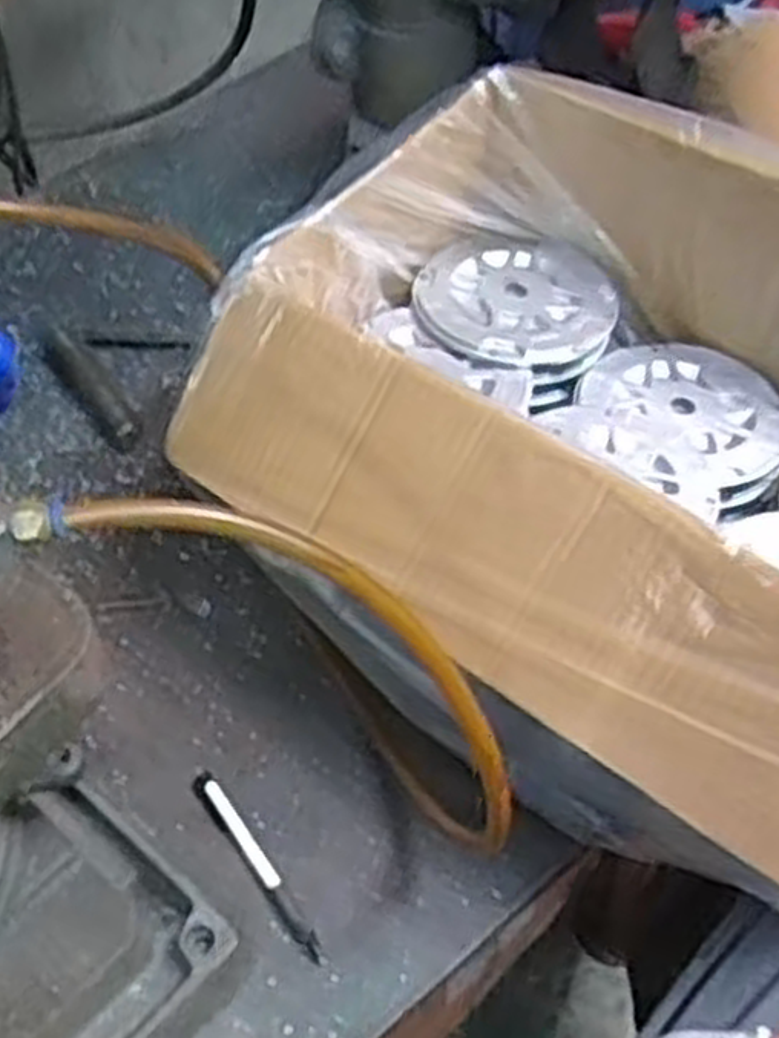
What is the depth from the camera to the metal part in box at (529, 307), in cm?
81.2
